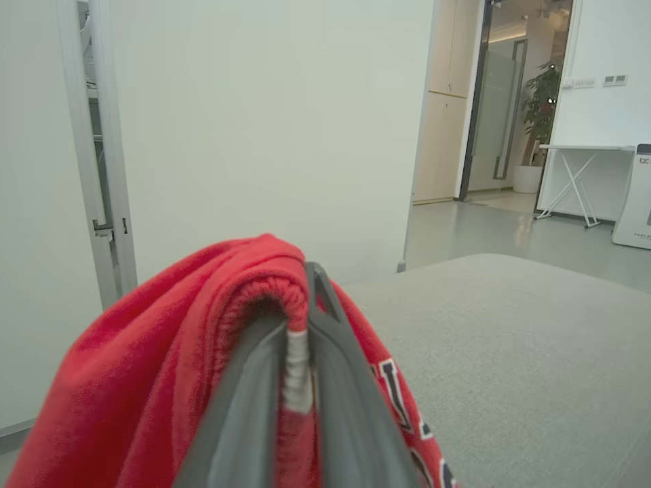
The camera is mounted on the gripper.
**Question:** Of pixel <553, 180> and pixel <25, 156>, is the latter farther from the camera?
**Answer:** No.

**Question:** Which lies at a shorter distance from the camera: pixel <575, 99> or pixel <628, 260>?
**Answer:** pixel <628, 260>

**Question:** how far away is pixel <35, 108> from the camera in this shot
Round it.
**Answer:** 0.53 m or so.

